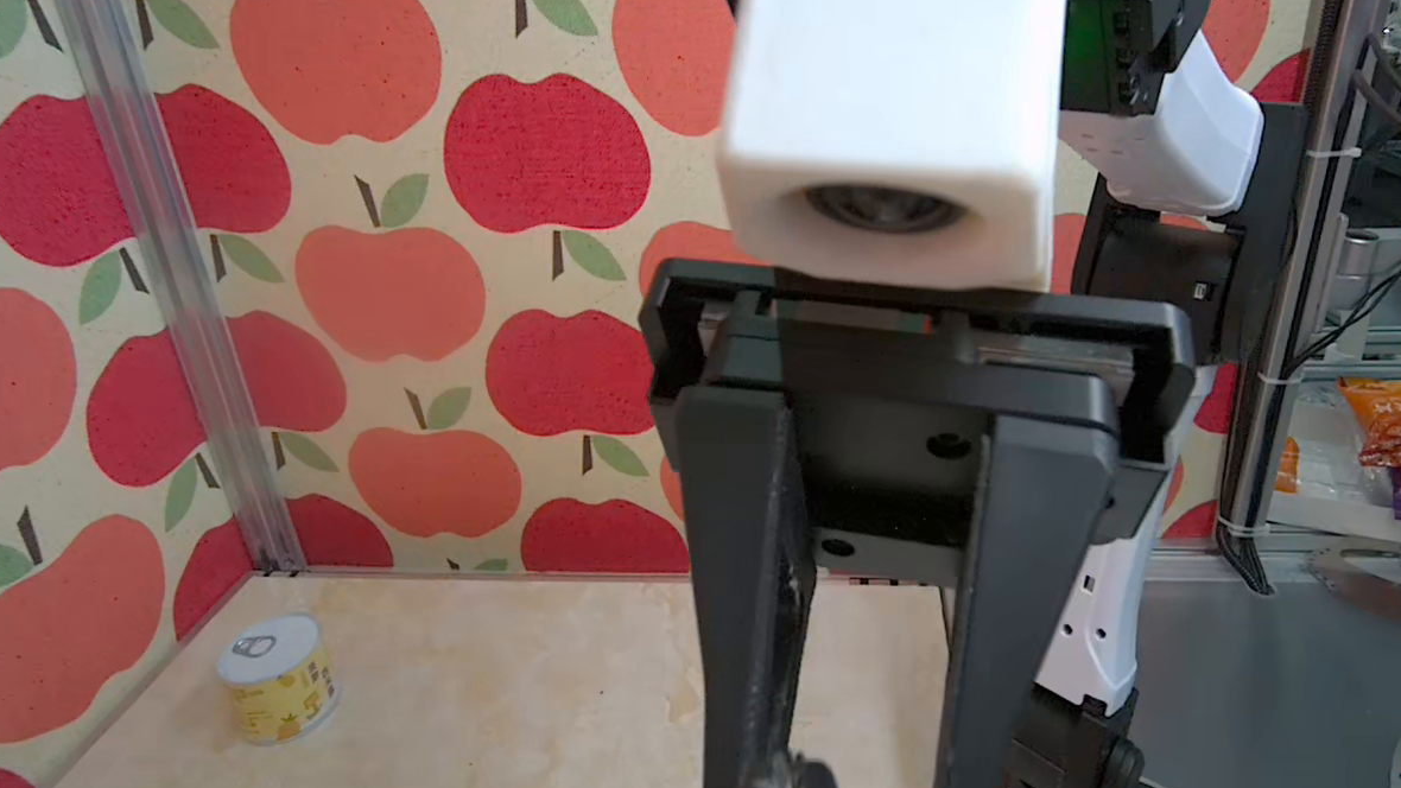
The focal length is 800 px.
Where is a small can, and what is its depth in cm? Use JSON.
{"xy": [276, 672], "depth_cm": 63.0}
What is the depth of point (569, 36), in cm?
67.1
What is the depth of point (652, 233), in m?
0.731
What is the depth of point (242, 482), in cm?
84.2
